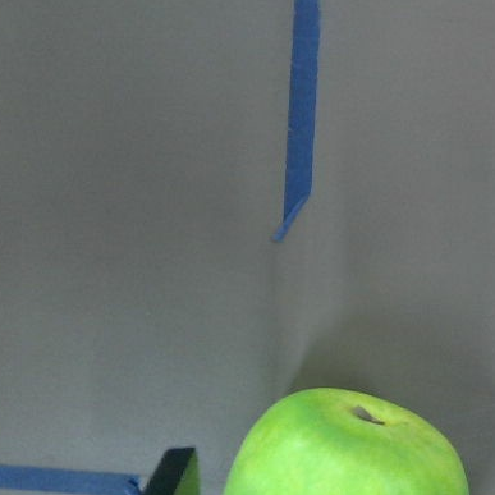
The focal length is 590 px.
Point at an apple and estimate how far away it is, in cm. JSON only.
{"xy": [338, 470], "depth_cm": 17.4}
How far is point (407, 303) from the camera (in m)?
0.223
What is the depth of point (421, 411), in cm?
22.6
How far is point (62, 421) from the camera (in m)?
0.234
